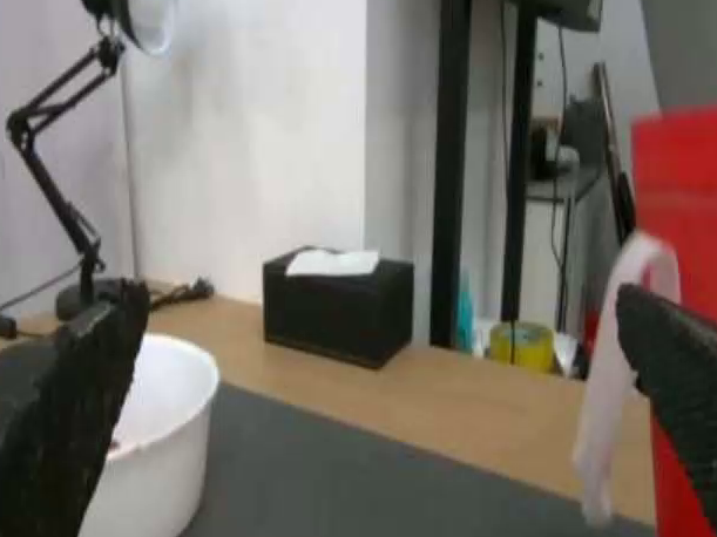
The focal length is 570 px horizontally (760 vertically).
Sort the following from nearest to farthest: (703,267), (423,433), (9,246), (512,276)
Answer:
(703,267)
(423,433)
(9,246)
(512,276)

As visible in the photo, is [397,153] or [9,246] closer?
[397,153]

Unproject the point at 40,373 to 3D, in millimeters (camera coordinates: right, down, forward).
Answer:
(-50, 12, 88)

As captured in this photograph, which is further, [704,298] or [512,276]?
[512,276]

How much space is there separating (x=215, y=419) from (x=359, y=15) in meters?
0.50

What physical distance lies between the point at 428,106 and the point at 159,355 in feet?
2.19

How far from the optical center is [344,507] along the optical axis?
538 mm

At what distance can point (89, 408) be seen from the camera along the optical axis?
9.9cm

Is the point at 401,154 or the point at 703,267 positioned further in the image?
the point at 401,154

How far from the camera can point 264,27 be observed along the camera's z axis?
0.97 metres

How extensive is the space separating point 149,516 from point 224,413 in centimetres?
24.2

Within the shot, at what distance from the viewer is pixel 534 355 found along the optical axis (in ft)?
3.56

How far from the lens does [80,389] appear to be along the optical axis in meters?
0.10

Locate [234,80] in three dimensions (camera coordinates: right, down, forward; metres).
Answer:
(-0.221, -0.250, 1.017)

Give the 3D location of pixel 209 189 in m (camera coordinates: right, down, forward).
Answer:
(-0.283, -0.112, 1.079)

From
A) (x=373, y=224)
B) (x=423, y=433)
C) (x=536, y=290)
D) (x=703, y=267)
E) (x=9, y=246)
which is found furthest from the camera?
(x=536, y=290)

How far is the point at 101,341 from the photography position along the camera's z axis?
0.10 metres

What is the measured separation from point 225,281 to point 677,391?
1032mm

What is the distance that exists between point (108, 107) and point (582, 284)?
1.97 meters

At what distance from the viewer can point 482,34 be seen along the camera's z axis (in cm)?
131.1

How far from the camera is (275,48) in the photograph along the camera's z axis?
96.7 centimetres

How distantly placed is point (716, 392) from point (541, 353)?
1039mm

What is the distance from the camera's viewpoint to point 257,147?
1012 mm
